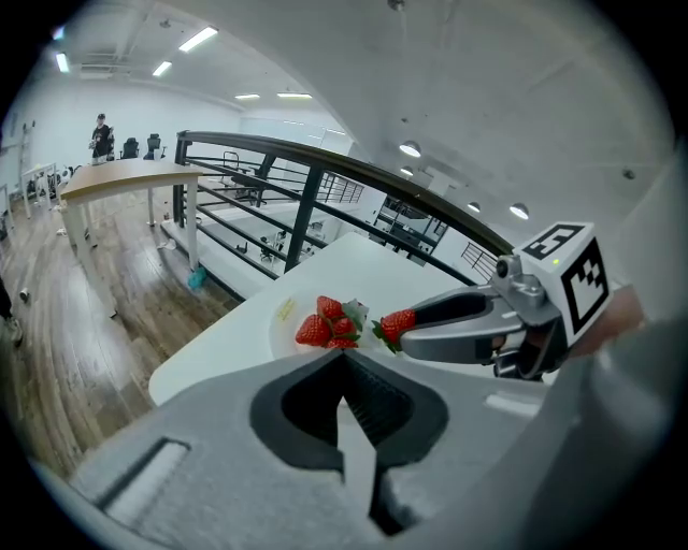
what is distance of the spot at x=417, y=154 to the camera
No need to be exact.
Answer:
119 inches
From this vantage point, how far off is the spot at x=439, y=145? No need to be exact.
Answer:
149 inches
Would the spot at x=455, y=252 be farther from the viewpoint than the spot at x=375, y=313? Yes or no?
Answer:
yes
I'd like the distance from the camera to the spot at x=383, y=249. No need to be exact.
Answer:
21 inches
Estimate, in the real 3D scene, the distance from the spot at x=392, y=188 to the spot at x=455, y=252. No need to be exact.
Answer:
330 inches
Tell me how far into the scene the spot at x=392, y=188 sits, measured from the camera. No need to be exact.
Answer:
22 inches
Estimate depth: the spot at x=384, y=321. No need to be exact.
Answer:
6 inches
